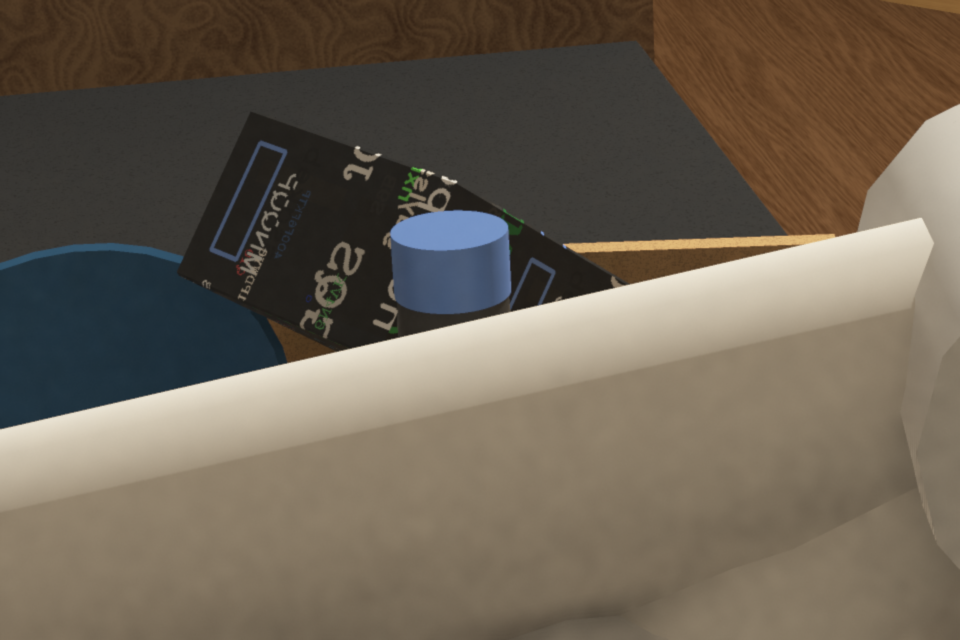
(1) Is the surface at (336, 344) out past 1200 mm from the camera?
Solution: No
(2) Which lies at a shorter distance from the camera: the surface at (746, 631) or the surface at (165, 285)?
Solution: Pretty sure it's the surface at (746, 631).
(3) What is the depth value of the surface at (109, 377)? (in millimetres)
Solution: Its depth is about 885 mm.
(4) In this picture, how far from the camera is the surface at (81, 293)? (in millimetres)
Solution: Around 879 mm.
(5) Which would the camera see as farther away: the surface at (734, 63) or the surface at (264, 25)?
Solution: I think the surface at (734, 63).
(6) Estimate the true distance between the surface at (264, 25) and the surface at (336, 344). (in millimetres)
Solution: About 877 mm apart.
